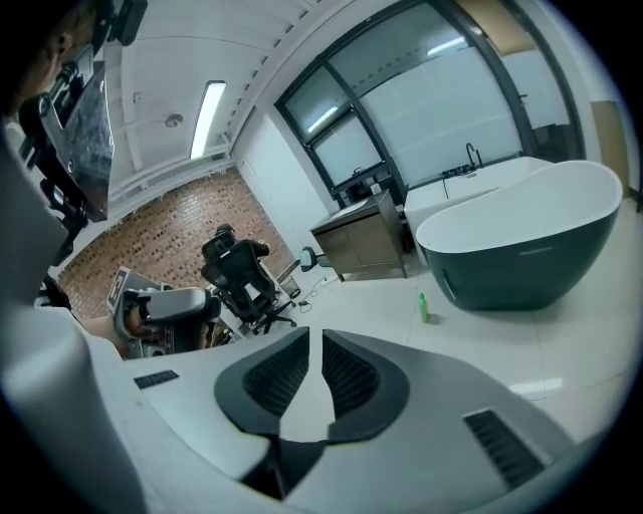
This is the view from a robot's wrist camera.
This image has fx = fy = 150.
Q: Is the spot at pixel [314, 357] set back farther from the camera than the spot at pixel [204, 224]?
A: no
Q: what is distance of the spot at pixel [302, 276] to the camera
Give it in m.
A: around 2.56 m
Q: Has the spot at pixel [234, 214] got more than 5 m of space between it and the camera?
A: no
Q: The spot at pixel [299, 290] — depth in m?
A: around 2.14 m
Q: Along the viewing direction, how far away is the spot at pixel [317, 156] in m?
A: around 1.95 m
